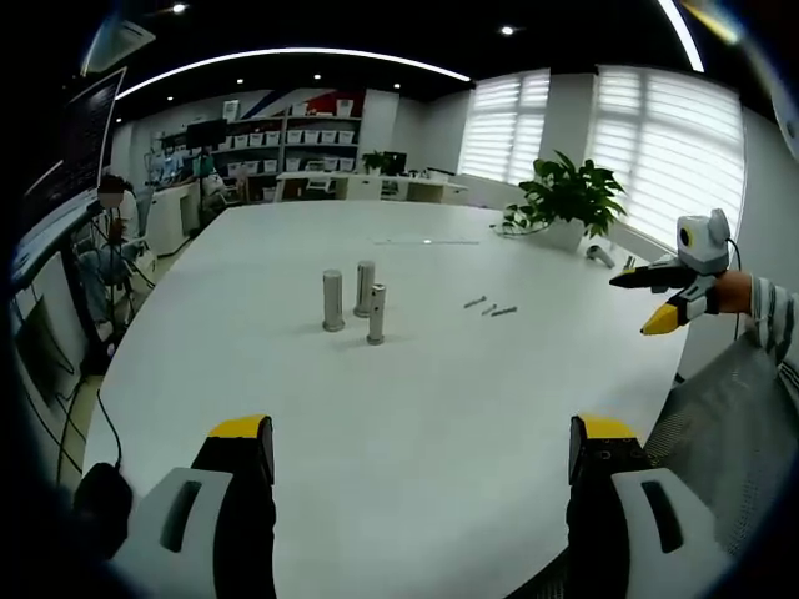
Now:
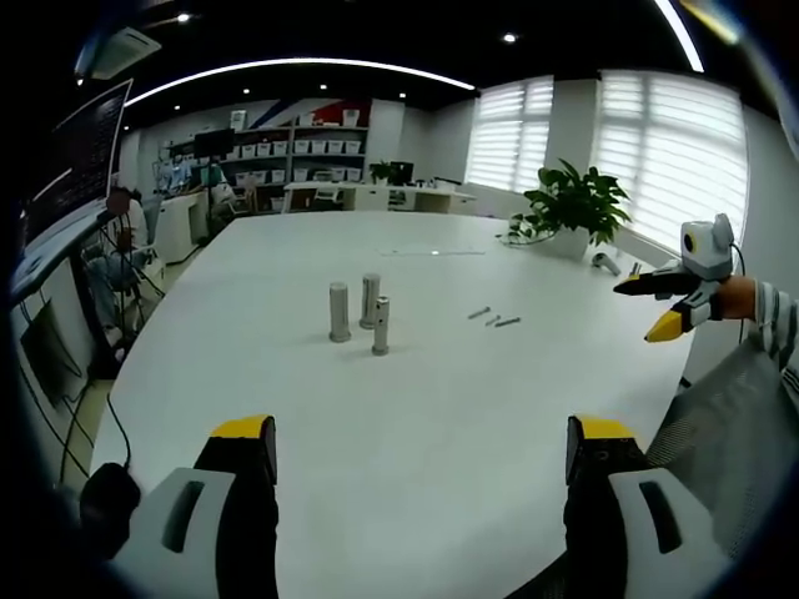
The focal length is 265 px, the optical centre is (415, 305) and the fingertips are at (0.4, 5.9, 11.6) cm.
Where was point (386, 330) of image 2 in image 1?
[381, 318]
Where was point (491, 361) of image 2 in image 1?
[487, 351]
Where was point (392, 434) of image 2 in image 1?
[388, 427]
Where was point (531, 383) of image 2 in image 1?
[527, 375]
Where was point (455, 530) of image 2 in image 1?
[451, 527]
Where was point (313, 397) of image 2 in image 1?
[307, 388]
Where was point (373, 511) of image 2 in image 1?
[371, 507]
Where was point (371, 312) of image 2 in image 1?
[366, 300]
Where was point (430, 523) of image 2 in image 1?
[426, 520]
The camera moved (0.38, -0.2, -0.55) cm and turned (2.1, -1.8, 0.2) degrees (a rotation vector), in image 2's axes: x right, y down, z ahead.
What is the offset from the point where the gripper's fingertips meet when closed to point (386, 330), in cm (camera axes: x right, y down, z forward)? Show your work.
Match in image 1: (381, 318)
Lens distortion: small
Corrected for the turn = (381, 318) rotated by (-2.1, 1.8, -0.2) degrees = (389, 328)
Shift in x = 389 - 386 = 3 px, too small to triangulate
Depth ≈ 27.0 cm
Right of the camera ≈ -3.1 cm
Down from the camera ≈ 2.6 cm
Offset = (right, down, depth) - fingertips = (-3.1, 2.6, 27.0) - (0.4, 5.9, 11.6) = (-3.5, -3.3, 15.4) cm
Between the fingers? no
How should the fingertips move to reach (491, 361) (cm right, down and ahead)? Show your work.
Match in image 1: (487, 351)
Lens distortion: small
Corrected for the turn = (487, 351) rotated by (-2.1, 1.8, -0.2) degrees = (497, 361)
Shift in x = 497 - 491 = 6 px, too small to triangulate
Depth ≈ 28.8 cm
Right of the camera ≈ 8.6 cm
Down from the camera ≈ 6.4 cm
Offset = (right, down, depth) - fingertips = (8.6, 6.4, 28.8) - (0.4, 5.9, 11.6) = (8.2, 0.5, 17.2) cm
Between the fingers? no
